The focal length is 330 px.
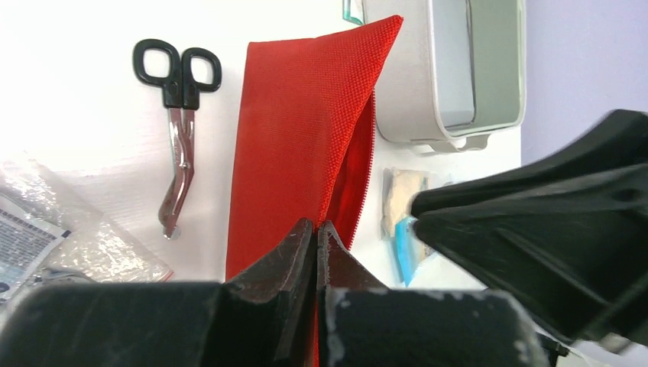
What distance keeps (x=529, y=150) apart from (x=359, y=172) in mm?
697

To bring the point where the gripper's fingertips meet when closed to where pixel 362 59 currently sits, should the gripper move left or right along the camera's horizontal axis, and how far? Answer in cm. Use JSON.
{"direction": "right", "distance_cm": 1.9}

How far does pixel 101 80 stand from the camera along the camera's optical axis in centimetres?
21.6

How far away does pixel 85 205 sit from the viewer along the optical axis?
0.696 feet

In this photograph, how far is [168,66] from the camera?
24.2 centimetres

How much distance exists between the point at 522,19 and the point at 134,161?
0.53 m

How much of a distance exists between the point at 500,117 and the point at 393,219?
0.26 meters

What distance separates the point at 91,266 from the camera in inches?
8.44

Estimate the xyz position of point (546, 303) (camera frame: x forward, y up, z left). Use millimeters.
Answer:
(145, -52, -96)

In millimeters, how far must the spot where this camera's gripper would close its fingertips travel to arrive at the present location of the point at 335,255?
52

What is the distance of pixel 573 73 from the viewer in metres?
0.66

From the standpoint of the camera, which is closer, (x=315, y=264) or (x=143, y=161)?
(x=315, y=264)

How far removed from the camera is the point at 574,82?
65.6 cm

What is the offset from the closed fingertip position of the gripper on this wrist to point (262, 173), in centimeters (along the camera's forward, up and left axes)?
(3.0, 2.4, 3.1)

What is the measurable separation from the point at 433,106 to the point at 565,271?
226mm

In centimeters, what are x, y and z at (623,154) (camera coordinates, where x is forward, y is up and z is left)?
(15.4, 1.5, -13.9)

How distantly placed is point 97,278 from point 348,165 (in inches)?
7.20

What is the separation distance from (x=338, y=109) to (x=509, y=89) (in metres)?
0.47

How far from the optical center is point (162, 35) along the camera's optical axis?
0.24 m

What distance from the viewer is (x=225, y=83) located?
27.2 cm

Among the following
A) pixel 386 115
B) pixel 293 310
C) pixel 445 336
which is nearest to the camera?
pixel 445 336

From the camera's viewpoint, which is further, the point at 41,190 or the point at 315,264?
the point at 41,190

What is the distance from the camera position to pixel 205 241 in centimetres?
26.7

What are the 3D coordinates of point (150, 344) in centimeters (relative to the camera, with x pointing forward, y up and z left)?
(3.0, -1.4, 1.6)

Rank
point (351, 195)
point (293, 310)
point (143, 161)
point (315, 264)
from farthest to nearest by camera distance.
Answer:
point (143, 161)
point (351, 195)
point (315, 264)
point (293, 310)

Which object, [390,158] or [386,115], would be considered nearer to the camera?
[386,115]

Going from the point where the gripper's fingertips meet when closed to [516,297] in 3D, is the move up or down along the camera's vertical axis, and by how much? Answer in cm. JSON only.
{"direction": "down", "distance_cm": 3.2}
